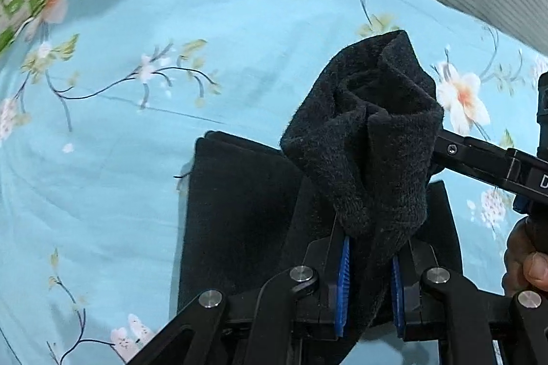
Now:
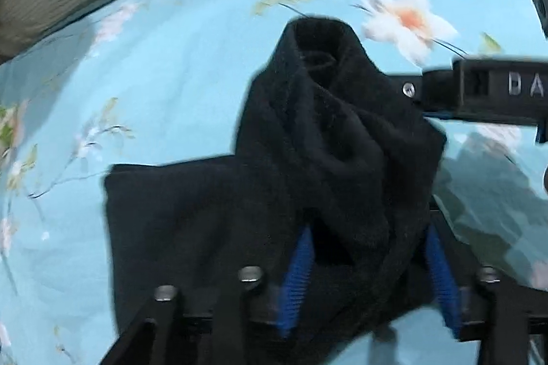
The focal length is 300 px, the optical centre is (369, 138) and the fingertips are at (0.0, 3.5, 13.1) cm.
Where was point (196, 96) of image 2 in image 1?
[291, 86]
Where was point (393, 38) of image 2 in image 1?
[449, 107]
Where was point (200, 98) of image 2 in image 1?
[293, 89]
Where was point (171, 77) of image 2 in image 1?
[270, 51]
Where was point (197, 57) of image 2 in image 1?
[301, 47]
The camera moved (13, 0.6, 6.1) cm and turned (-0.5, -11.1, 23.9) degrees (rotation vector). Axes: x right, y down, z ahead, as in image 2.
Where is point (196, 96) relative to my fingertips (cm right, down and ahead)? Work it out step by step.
In image 1: (291, 86)
Lens distortion: too large to triangulate
Estimated depth ~ 24.9 cm
Right of the camera ~ -16.4 cm
Down from the camera ~ -4.0 cm
From the fingertips = (right, down, depth) - fingertips = (-16.4, -4.0, 24.9) - (0.0, 3.5, 13.1) = (-16.4, -7.5, 11.8) cm
Would closing now pinch that exact spot? no
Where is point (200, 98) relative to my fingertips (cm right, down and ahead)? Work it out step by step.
In image 1: (293, 89)
Lens distortion: too large to triangulate
Estimated depth ~ 24.9 cm
Right of the camera ~ -15.9 cm
Down from the camera ~ -3.8 cm
From the fingertips = (right, down, depth) - fingertips = (-15.9, -3.8, 24.9) - (0.0, 3.5, 13.1) = (-15.9, -7.3, 11.8) cm
Would closing now pinch that exact spot? no
